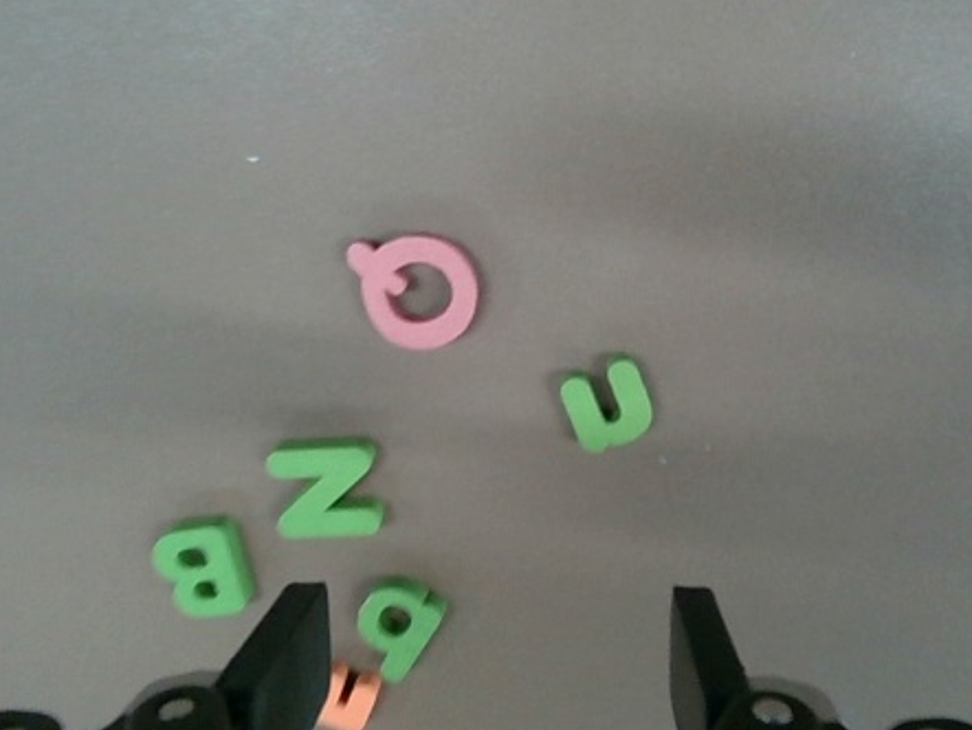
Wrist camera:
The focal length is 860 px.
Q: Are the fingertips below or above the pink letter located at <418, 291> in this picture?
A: below
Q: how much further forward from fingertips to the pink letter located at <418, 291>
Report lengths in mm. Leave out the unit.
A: 89
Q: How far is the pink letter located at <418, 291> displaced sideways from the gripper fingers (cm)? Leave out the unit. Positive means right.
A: -2.8
